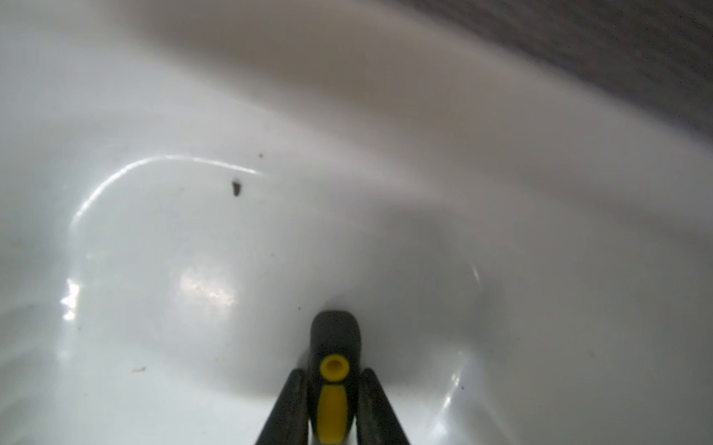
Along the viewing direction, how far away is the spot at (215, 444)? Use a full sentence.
The image puts the spot at (215, 444) at a depth of 96 millimeters.

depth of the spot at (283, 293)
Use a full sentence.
The range from the camera to the spot at (283, 293) is 86 millimeters.

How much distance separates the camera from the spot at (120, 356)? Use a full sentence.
The distance from the camera to the spot at (120, 356) comes out to 80 millimeters.

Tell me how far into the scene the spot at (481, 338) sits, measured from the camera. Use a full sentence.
In this image, the depth of the spot at (481, 338) is roughly 99 millimeters.

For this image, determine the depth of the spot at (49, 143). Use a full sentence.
The spot at (49, 143) is at a depth of 61 millimeters.

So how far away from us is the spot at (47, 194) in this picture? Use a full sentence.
From the lens, the spot at (47, 194) is about 62 millimeters away.

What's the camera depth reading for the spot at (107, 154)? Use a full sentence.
From the viewpoint of this photo, the spot at (107, 154) is 63 millimeters away.

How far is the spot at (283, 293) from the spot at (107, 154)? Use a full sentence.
Measured point to point, the spot at (283, 293) and the spot at (107, 154) are 57 millimeters apart.

